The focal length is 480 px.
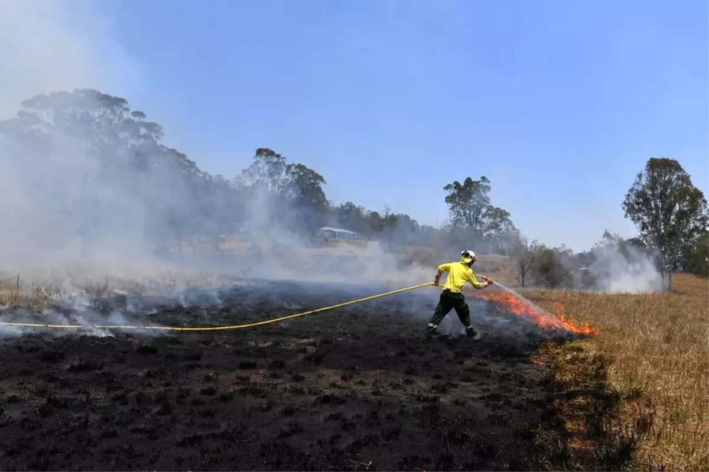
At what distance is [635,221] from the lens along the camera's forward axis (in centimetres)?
3809

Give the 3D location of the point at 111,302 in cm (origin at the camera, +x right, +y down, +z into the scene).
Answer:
(-740, 202, 1466)

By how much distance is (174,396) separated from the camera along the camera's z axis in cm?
682

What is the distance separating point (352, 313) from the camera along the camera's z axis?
52.1ft

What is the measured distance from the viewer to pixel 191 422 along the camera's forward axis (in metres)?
5.92

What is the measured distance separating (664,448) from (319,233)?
1695 inches

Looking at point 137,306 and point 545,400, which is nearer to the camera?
point 545,400

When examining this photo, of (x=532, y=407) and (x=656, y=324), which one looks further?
(x=656, y=324)

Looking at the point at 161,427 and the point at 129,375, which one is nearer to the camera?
the point at 161,427

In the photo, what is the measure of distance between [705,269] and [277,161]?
155 ft

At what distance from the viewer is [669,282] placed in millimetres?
36688

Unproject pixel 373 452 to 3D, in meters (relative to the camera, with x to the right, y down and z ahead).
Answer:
(0.21, 2.40, 5.31)

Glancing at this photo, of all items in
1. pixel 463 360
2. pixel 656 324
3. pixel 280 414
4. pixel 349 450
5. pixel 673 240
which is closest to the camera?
pixel 349 450

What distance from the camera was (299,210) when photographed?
45.3m

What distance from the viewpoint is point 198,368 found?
8.37 m

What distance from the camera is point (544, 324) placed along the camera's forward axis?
14.4 meters

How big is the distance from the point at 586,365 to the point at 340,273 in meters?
33.5

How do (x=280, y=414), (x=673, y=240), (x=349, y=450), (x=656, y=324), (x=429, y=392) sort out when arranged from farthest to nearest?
(x=673, y=240), (x=656, y=324), (x=429, y=392), (x=280, y=414), (x=349, y=450)

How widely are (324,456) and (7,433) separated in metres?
3.61

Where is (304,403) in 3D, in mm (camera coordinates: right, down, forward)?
(-707, 2376, 6801)

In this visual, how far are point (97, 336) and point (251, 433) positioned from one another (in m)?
6.04

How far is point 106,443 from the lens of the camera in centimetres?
528

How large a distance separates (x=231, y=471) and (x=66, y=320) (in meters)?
8.69
